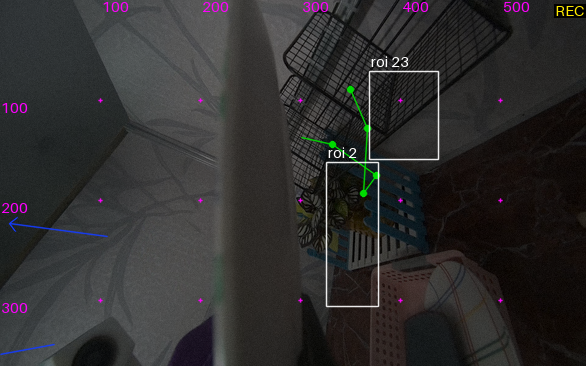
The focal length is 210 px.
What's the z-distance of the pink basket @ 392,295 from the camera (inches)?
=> 18.2in
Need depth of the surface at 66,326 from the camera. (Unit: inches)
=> 22.6in
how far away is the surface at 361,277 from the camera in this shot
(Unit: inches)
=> 25.0in
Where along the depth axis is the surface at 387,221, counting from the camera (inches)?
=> 22.1in
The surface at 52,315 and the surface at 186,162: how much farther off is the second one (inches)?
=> 10.6in
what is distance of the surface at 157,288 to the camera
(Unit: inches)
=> 26.2in
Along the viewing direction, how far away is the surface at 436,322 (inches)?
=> 12.9in
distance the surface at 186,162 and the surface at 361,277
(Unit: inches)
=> 29.8in
